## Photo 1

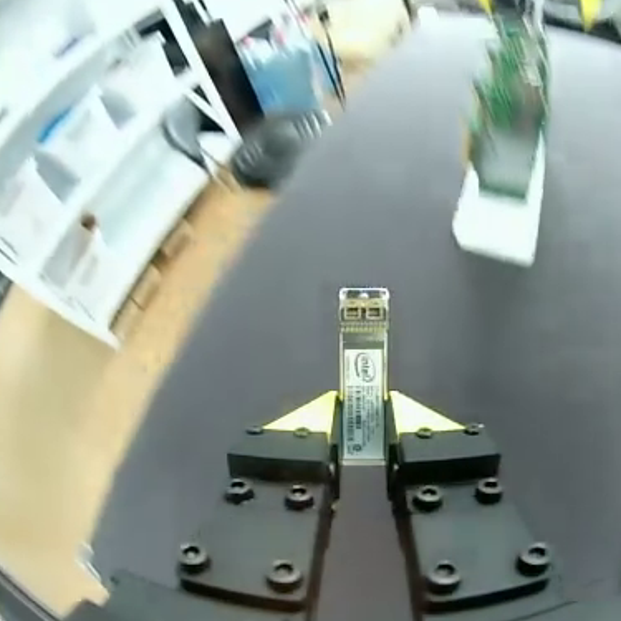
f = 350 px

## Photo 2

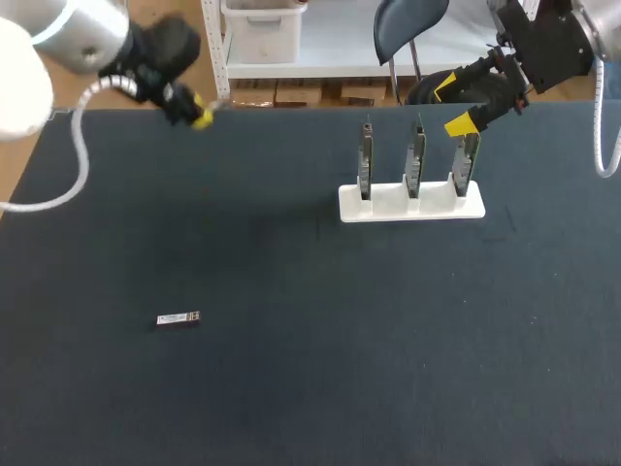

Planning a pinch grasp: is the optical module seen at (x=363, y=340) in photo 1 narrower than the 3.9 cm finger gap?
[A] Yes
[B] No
A
